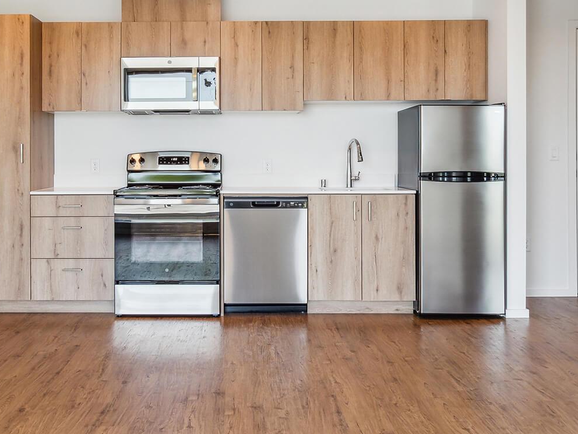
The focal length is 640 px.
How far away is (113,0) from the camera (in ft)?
15.6

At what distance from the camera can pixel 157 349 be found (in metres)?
3.71

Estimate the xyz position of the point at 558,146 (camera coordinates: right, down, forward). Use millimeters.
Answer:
(2032, -559, 5109)

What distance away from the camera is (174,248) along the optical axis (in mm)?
4407

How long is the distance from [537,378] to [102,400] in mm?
2120

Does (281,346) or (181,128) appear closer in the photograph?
(281,346)

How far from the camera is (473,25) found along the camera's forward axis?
4.71m

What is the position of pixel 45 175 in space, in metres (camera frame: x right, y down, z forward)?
(-1.84, -0.32, 4.64)

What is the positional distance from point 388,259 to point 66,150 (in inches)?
102

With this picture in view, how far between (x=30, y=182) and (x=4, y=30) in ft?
3.50

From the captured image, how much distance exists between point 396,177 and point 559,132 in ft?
4.21

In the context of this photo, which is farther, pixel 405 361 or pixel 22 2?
pixel 22 2

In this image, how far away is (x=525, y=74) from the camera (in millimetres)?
4452

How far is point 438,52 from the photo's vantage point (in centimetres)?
472

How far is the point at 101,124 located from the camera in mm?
4840

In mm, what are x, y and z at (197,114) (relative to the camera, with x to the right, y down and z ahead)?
(-714, -799, 4833)

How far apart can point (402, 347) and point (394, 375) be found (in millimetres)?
507

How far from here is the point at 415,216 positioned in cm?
458

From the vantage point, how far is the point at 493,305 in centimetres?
458

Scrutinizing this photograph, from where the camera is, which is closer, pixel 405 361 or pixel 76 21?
pixel 405 361

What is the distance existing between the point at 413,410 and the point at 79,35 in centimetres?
334
